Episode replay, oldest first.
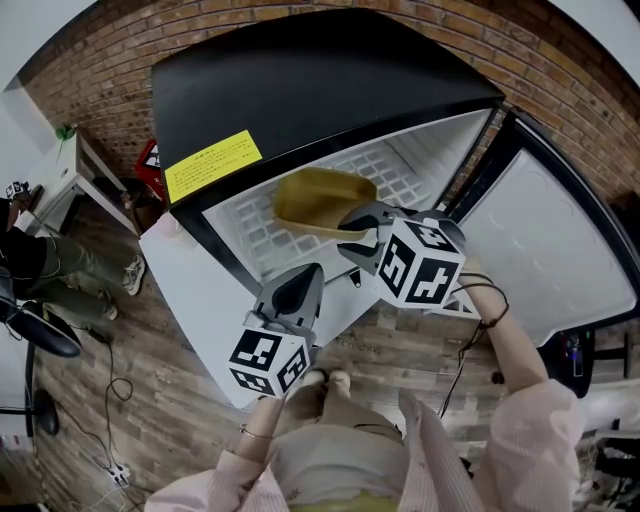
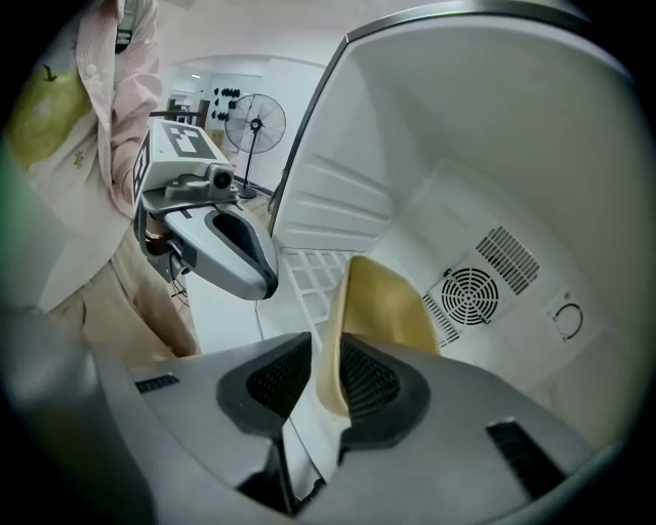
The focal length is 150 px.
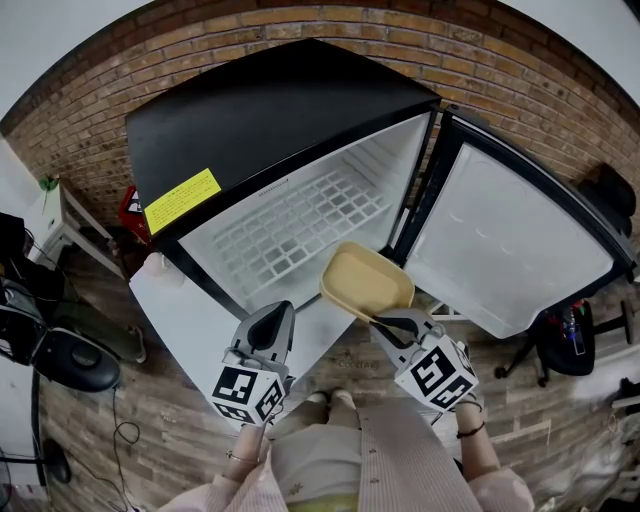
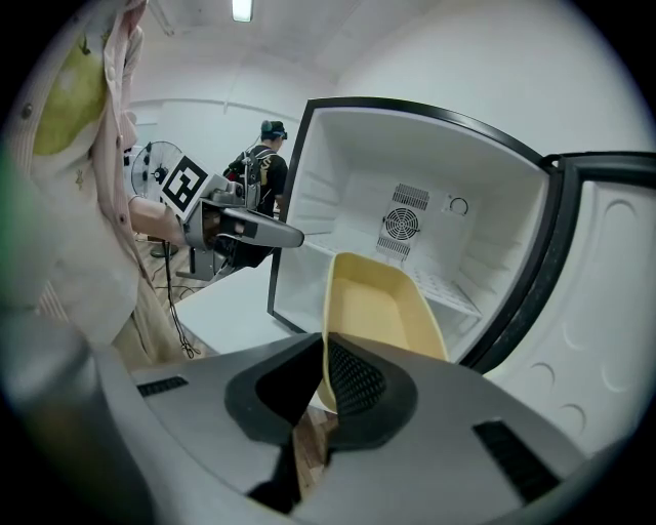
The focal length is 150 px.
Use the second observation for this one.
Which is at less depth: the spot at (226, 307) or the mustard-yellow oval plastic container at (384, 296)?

The mustard-yellow oval plastic container at (384, 296)

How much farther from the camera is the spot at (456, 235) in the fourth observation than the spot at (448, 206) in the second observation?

0.119 meters

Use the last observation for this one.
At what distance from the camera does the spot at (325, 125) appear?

0.226 meters

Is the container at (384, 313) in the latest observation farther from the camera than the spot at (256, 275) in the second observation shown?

Yes

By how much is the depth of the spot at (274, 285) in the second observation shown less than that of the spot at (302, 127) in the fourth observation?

0.101 meters

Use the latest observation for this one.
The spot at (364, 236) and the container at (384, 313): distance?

0.287 meters

